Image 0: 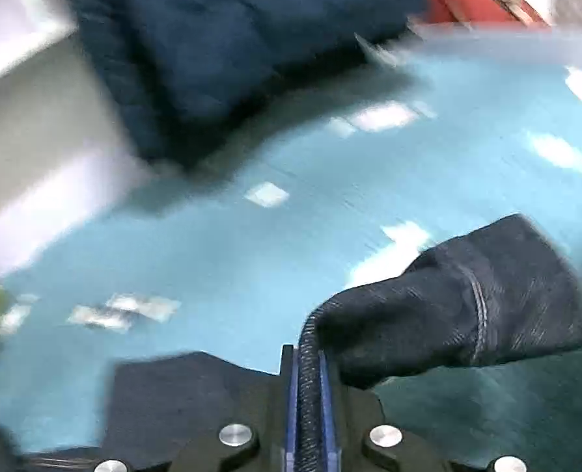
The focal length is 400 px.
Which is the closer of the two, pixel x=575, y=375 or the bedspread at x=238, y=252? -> Pixel x=575, y=375 is in front.
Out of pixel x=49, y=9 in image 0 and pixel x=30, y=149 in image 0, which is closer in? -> Pixel x=49, y=9 in image 0.
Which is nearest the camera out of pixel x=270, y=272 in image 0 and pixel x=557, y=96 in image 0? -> Pixel x=270, y=272 in image 0 is closer.
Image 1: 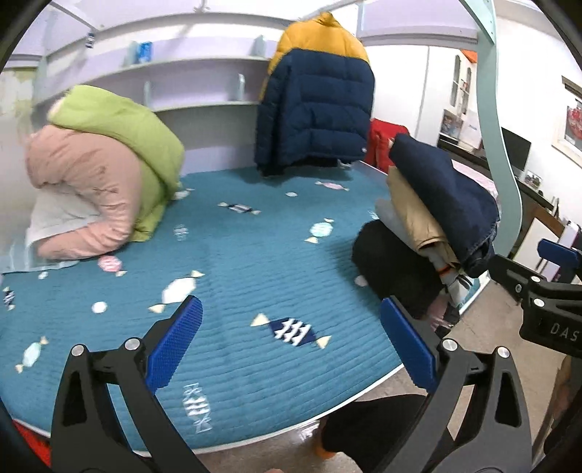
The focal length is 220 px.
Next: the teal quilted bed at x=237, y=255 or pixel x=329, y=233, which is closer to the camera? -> I'd say the teal quilted bed at x=237, y=255.
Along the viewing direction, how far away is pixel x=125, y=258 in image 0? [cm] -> Estimated at 55.7 cm.
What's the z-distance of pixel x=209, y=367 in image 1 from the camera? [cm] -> Its depth is about 33.6 cm.
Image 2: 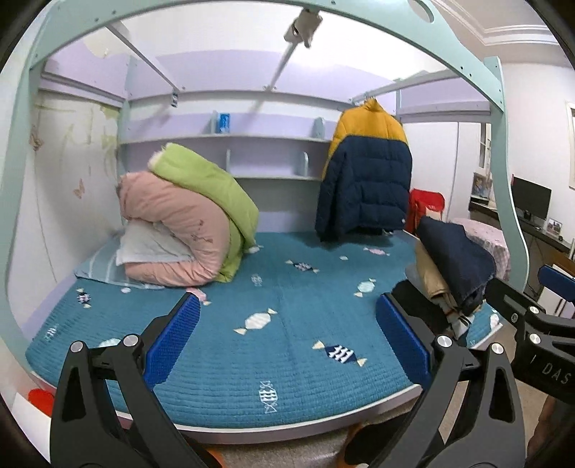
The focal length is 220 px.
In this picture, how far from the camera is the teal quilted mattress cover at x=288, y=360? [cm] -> About 52.6 cm.
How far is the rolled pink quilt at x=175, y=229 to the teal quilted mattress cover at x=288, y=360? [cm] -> About 60.7 cm, straight-line.
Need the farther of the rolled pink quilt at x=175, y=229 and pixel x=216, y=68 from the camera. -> Pixel x=216, y=68 is further.
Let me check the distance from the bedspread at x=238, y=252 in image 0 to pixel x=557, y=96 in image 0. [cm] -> roughly 51.8 cm
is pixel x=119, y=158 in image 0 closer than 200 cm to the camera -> yes
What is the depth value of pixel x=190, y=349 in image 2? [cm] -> Somewhere near 51.4 cm.
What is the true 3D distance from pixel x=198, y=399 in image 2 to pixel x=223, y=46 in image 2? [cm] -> About 162.8 cm.
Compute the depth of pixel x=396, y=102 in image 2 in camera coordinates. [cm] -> Its depth is about 125.1 cm.
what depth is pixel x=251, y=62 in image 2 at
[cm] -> Depth: 101.6 cm.
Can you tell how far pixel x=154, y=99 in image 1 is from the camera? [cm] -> 75.2 cm, roughly.
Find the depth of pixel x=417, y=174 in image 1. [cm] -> 38.4 cm from the camera.
